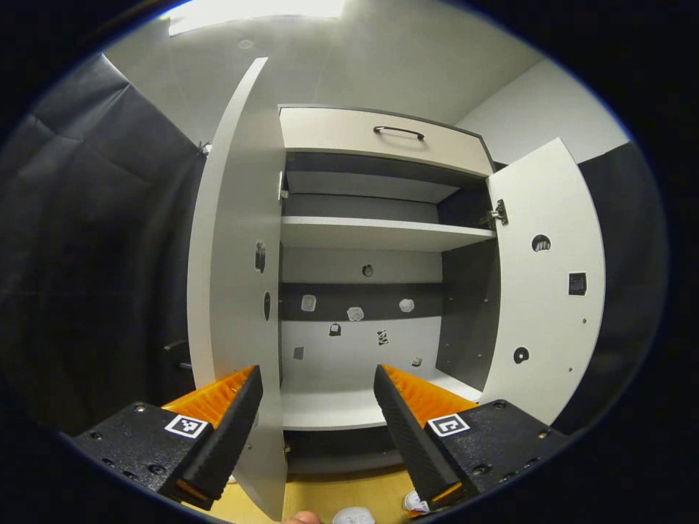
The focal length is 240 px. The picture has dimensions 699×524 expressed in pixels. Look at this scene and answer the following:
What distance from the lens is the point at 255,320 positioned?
0.194 meters

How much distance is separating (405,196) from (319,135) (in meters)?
0.357

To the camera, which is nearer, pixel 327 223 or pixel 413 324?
pixel 327 223

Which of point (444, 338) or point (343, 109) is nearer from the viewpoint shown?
point (343, 109)

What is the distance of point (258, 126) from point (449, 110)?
1.970 meters

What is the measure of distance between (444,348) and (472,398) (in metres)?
0.242

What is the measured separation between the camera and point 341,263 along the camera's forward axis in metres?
0.644

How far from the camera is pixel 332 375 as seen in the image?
60.8 centimetres

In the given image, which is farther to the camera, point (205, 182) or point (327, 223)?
point (327, 223)

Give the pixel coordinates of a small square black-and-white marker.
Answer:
(181,425)

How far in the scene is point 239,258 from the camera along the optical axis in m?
0.153

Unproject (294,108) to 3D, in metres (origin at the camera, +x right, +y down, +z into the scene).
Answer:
(-0.106, -0.391, 0.400)

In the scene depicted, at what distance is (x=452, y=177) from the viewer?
49.3 cm

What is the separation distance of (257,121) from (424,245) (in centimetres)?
52.6

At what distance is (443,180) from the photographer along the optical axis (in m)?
0.516

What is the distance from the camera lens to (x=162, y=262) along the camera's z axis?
0.550 m

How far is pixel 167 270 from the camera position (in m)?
0.579

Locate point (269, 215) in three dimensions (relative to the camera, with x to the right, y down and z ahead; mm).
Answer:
(-93, -63, 256)
